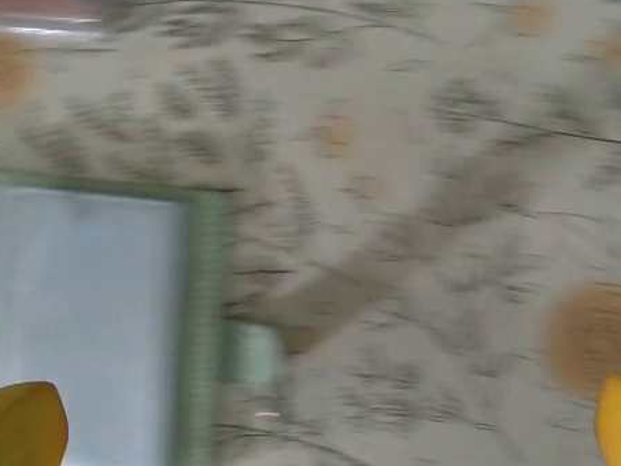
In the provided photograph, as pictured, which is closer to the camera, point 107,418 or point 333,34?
point 333,34

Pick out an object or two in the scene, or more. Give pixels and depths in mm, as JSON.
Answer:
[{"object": "card holder", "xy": [62, 328], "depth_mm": 185}]

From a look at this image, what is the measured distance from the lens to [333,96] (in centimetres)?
16.8

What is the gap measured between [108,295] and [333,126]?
94mm

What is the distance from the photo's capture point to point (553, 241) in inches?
6.51

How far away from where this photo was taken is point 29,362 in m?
0.185

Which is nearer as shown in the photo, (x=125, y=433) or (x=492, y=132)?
(x=492, y=132)

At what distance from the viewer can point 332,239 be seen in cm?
17.3

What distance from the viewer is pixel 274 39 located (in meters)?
0.168

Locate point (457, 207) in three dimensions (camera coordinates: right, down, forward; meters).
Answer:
(0.046, -0.008, 0.168)

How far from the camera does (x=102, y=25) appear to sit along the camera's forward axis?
0.569 ft

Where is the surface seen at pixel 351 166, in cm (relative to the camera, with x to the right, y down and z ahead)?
(1.3, -2.1, 17.0)

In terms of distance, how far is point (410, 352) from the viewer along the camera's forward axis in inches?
6.88

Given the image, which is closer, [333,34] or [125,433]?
[333,34]

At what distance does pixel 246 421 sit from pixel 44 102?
0.417 ft

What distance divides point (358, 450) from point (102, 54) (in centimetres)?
15.6

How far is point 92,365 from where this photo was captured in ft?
0.608

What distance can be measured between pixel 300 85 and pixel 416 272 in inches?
2.75
